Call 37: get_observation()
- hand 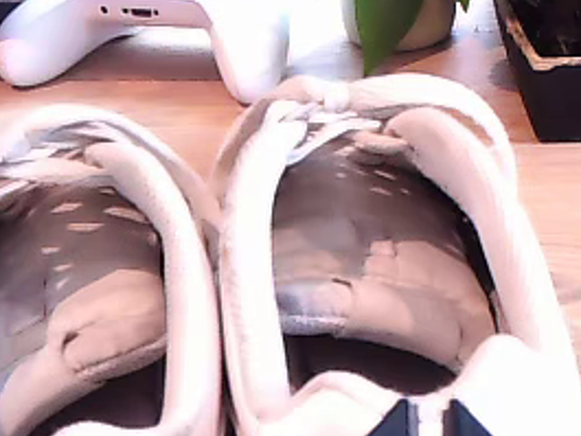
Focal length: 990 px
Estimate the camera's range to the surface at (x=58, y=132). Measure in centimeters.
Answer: 26.3
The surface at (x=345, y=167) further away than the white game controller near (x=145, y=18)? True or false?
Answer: false
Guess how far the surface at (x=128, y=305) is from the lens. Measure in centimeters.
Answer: 24.7
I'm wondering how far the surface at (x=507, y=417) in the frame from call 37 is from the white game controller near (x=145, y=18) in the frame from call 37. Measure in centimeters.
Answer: 39.2
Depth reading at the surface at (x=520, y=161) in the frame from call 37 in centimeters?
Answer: 43.5
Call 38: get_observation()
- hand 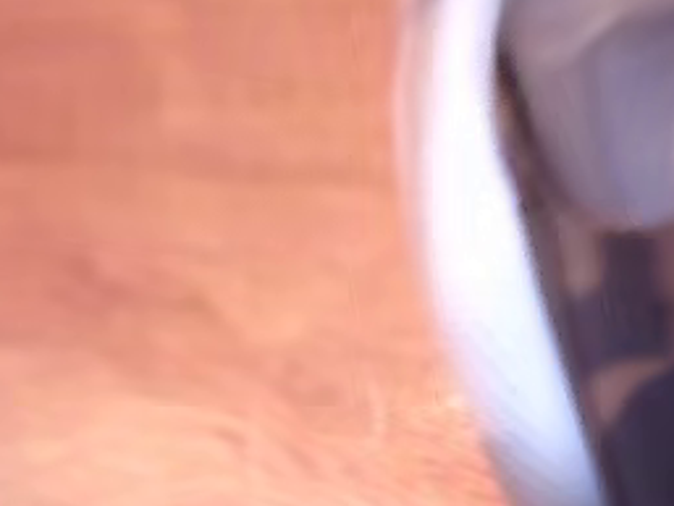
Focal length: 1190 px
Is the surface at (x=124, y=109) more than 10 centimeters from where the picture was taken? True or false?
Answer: true
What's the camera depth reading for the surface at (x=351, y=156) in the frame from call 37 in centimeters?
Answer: 27.8
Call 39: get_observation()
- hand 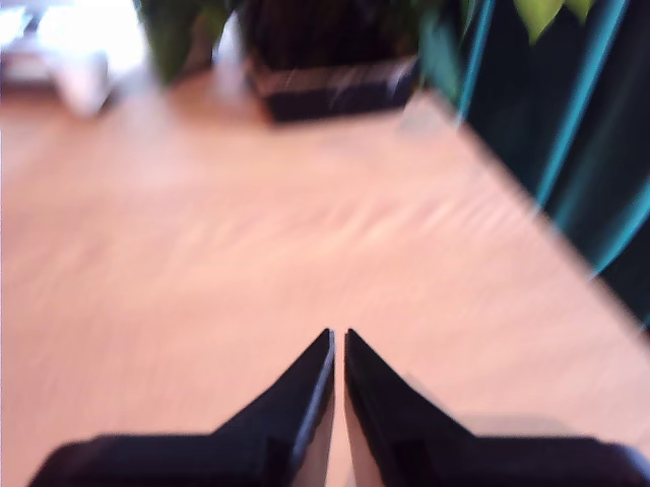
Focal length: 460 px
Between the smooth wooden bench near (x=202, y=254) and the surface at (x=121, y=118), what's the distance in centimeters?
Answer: 18.2
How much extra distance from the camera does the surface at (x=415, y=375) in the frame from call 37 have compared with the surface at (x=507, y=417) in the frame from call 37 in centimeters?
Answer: 8.8
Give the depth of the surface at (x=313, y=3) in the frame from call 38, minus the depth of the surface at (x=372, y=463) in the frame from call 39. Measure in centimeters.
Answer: 13.7
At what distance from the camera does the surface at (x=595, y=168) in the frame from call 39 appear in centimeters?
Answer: 61.8
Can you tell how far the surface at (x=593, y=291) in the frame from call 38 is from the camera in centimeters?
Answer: 19.2
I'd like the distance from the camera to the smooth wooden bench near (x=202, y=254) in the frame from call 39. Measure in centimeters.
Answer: 28.2
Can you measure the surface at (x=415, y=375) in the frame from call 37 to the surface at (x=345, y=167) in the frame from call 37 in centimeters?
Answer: 6.1
